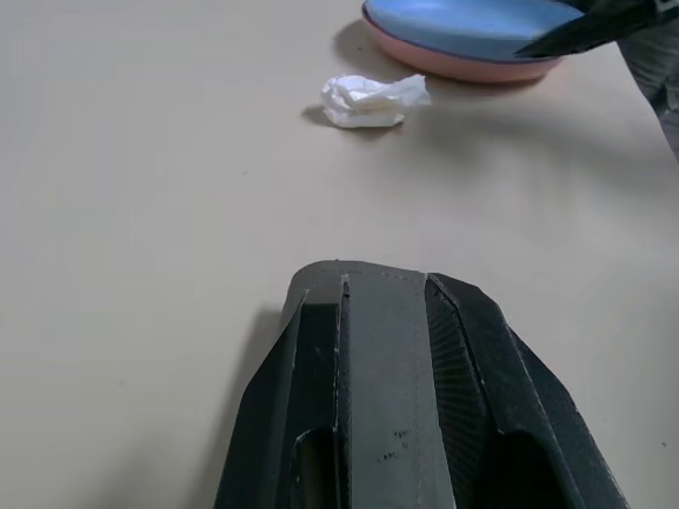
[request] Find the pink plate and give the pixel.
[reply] (463, 69)
